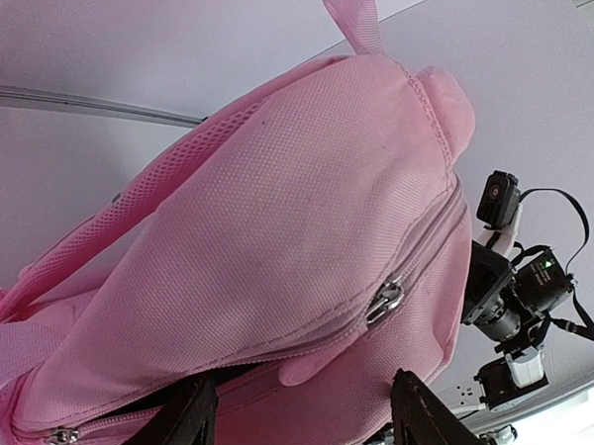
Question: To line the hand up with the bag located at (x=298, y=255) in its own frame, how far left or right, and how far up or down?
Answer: left: 3 millimeters; up: 42 millimeters

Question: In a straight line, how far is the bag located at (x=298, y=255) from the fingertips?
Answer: 43 millimeters

